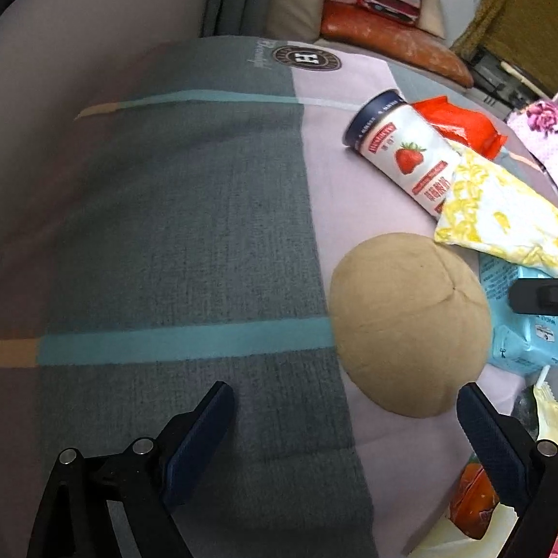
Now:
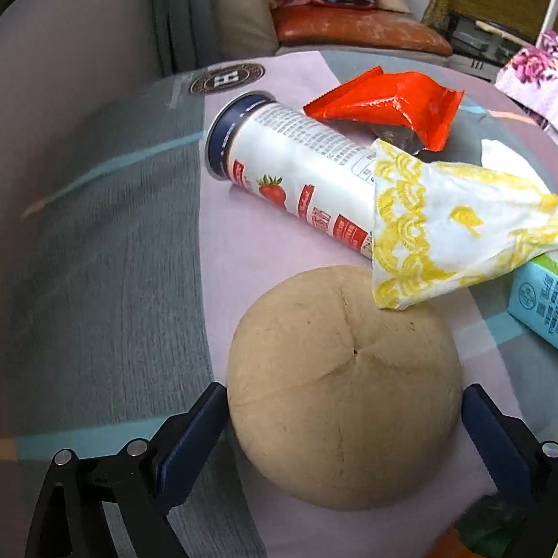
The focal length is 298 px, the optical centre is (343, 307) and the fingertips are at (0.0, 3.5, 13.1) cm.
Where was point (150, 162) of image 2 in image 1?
[249, 106]
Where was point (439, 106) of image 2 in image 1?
[489, 144]
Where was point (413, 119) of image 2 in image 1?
[473, 148]
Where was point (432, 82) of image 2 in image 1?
[490, 125]
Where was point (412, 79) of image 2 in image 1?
[476, 118]
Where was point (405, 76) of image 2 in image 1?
[470, 113]
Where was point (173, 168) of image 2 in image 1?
[276, 118]
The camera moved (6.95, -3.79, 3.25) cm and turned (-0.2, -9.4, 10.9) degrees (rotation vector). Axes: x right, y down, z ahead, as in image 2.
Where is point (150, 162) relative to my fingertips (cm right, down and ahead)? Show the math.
In image 1: (249, 106)
Lens distortion: too large to triangulate
Depth by eye: about 16.5 cm
Right of the camera: about -14.2 cm
Down from the camera: about -10.6 cm
Offset = (right, down, depth) - fingertips = (-14.2, -10.6, 16.5) - (0.0, 3.5, 13.1) = (-14.2, -14.1, 3.4) cm
Between the fingers? no
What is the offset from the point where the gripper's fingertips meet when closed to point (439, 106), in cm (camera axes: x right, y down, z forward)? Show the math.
In image 1: (489, 144)
Lens distortion: too large to triangulate
Depth by eye: about 15.6 cm
Right of the camera: about 6.3 cm
Down from the camera: about -13.2 cm
Offset = (right, down, depth) - fingertips = (6.3, -13.2, 15.6) - (0.0, 3.5, 13.1) = (6.3, -16.7, 2.5) cm
Between the fingers? no
